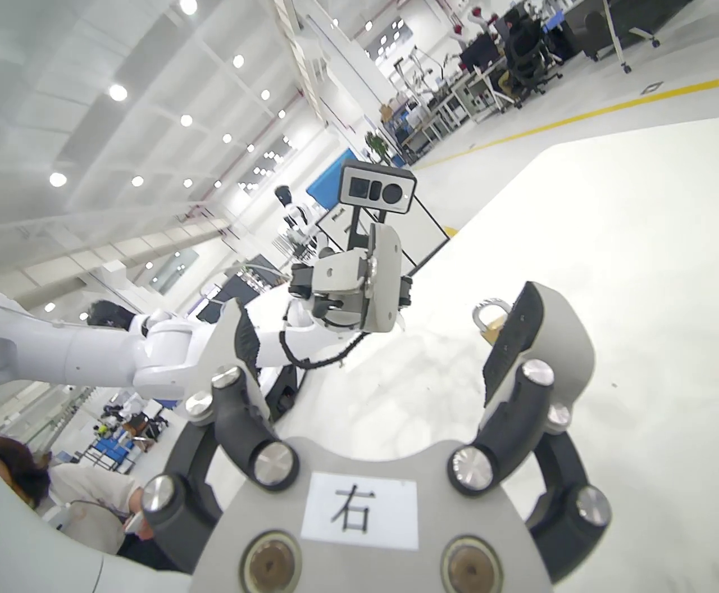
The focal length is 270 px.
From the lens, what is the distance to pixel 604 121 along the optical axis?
5.927ft

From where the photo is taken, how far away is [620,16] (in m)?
1.872

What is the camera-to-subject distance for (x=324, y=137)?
550.6 cm

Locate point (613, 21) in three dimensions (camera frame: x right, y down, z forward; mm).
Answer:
(2097, -2143, 1952)

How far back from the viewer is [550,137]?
7.596ft

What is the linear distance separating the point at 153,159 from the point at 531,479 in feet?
17.676

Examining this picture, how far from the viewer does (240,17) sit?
3198mm

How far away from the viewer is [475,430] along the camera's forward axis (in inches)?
9.51

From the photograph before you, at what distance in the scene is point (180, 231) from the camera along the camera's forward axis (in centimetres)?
536.7

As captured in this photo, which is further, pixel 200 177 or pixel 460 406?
pixel 200 177

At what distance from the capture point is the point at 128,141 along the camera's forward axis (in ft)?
11.038

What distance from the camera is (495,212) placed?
498 millimetres

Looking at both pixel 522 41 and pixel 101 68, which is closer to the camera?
pixel 101 68

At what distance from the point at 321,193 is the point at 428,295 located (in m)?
1.676

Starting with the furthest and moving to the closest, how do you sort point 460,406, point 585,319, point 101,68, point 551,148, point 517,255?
point 101,68 → point 551,148 → point 517,255 → point 460,406 → point 585,319

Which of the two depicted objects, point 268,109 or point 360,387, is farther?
point 268,109

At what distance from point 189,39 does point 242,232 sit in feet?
10.557

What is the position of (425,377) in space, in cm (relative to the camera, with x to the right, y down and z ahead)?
(8.4, 12.3, 34.2)

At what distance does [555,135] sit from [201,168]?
18.182 ft

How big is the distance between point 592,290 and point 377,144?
17.952ft

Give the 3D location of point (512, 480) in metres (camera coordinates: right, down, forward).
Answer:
(0.113, 0.149, 0.190)

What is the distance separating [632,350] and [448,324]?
20.6 cm

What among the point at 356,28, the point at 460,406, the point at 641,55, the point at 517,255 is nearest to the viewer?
the point at 460,406
